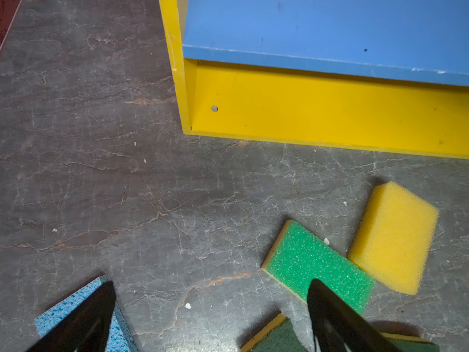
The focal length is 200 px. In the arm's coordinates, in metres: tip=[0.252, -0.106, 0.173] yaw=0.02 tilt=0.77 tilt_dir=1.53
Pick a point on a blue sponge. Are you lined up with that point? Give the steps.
Blue sponge: pixel (121, 344)
Spot straight below the gripper: (204, 261)
Offset right in the image ≈ -0.089 m
Offset up in the image ≈ -0.076 m
Image right, in the arm's axes = (cos(yaw), sin(yaw)) = (cos(0.02), sin(0.02)) = (1.000, 0.020)
Image up, in the arm's axes = (-sin(yaw), cos(yaw)) = (-0.020, 1.000)
Move = offset right × image right + offset up × image up = -0.089 × (1.000, 0.020) + (-0.076) × (-0.020, 1.000) = (-0.087, -0.078) m
New position = tip + move = (0.252, -0.106) + (-0.087, -0.078) = (0.165, -0.184) m
Distance to move = √((-0.087)² + (-0.078)²) = 0.117 m
Lined up (within 0.02 m)? 0.117 ≥ 0.02, so no
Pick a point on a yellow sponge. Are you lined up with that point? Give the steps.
Yellow sponge: pixel (392, 240)
Spot straight below the gripper: (204, 261)
Offset right in the image ≈ 0.227 m
Offset up in the image ≈ 0.022 m
Image right, in the arm's axes = (cos(yaw), sin(yaw)) = (cos(0.02), sin(0.02)) = (1.000, 0.020)
Image up, in the arm's axes = (-sin(yaw), cos(yaw)) = (-0.020, 1.000)
Move = offset right × image right + offset up × image up = 0.227 × (1.000, 0.020) + 0.022 × (-0.020, 1.000) = (0.227, 0.027) m
New position = tip + move = (0.252, -0.106) + (0.227, 0.027) = (0.479, -0.079) m
Distance to move = √(0.227² + 0.027²) = 0.229 m
Lined up (within 0.02 m)? 0.229 ≥ 0.02, so no
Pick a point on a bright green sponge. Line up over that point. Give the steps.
Bright green sponge: pixel (301, 259)
Spot straight below the gripper: (204, 261)
Offset right in the image ≈ 0.114 m
Offset up in the image ≈ 0.002 m
Image right, in the arm's axes = (cos(yaw), sin(yaw)) = (cos(0.02), sin(0.02)) = (1.000, 0.020)
Image up, in the arm's axes = (-sin(yaw), cos(yaw)) = (-0.020, 1.000)
Move = offset right × image right + offset up × image up = 0.114 × (1.000, 0.020) + 0.002 × (-0.020, 1.000) = (0.114, 0.004) m
New position = tip + move = (0.252, -0.106) + (0.114, 0.004) = (0.366, -0.102) m
Distance to move = √(0.114² + 0.004²) = 0.114 m
Lined up already (within 0.02 m)? 0.114 ≥ 0.02, so no
